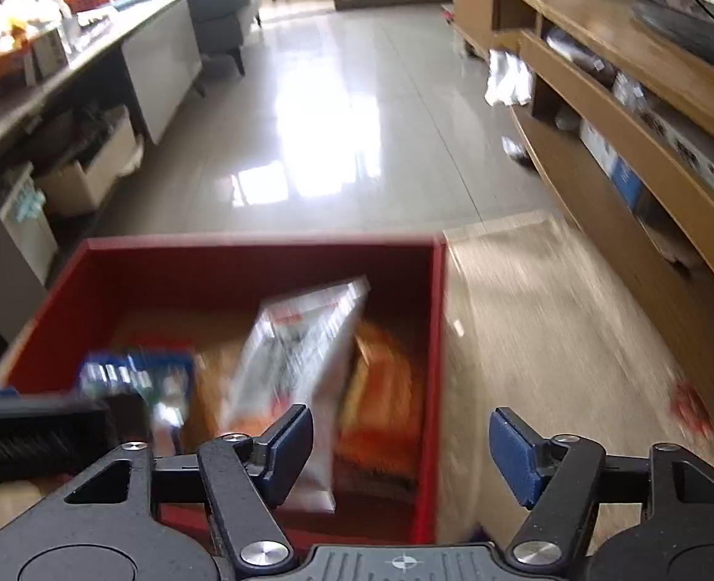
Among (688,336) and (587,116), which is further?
(587,116)

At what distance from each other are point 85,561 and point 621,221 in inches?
27.20

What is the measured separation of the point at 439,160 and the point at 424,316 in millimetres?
726

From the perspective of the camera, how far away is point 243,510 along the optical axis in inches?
2.71

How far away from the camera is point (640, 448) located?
0.731 ft

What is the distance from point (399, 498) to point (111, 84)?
987 millimetres

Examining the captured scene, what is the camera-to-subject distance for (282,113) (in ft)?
3.969

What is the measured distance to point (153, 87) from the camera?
964mm

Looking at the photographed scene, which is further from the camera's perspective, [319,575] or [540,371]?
[540,371]

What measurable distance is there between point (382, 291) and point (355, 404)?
94mm

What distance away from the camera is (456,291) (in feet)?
1.054

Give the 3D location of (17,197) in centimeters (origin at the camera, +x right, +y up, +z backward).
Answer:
(-50.5, 14.1, -53.7)

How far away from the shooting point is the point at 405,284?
11.29 inches

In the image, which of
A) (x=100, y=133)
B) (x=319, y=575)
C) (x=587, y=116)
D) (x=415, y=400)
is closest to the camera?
(x=319, y=575)

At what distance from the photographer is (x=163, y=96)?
3.376 ft

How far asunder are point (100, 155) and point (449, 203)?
670 millimetres

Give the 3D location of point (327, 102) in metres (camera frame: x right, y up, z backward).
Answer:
(-0.092, 0.533, -1.236)

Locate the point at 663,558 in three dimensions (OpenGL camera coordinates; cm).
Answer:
(4.1, -3.7, -4.5)

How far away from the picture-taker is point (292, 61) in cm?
155.7

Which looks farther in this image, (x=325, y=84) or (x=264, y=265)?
(x=325, y=84)

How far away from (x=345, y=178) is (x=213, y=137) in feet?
1.521

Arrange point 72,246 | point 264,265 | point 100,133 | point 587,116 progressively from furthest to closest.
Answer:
point 100,133 > point 72,246 > point 587,116 > point 264,265

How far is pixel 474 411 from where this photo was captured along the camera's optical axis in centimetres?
25.8
